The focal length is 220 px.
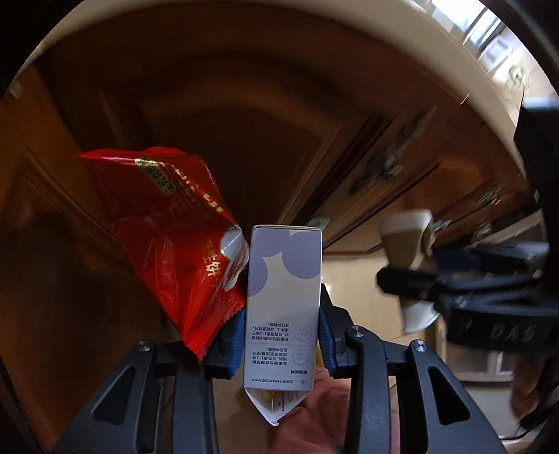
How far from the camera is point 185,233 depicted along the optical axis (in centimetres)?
7.2

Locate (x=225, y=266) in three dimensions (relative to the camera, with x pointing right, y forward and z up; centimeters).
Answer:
(-1.8, 7.0, -1.0)

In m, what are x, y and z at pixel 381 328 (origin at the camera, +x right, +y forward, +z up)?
(0.446, 0.795, -0.400)

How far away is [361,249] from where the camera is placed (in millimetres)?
686

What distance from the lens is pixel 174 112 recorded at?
0.464 feet

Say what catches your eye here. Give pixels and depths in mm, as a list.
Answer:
- red snack bag (168, 238): 71 mm
- white-and-lavender carton (284, 304): 96 mm

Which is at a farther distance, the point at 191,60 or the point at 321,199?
the point at 321,199

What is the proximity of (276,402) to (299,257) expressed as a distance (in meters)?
0.084

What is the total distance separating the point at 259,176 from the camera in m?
0.245

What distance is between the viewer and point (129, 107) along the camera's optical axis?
122mm

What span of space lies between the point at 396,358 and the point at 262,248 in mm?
77

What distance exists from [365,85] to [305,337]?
6.62 inches

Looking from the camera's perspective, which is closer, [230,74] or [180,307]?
[180,307]

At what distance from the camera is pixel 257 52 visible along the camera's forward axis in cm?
9.9

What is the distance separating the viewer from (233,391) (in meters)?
0.576

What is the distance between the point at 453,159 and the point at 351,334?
301 millimetres

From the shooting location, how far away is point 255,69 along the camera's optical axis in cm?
11.3
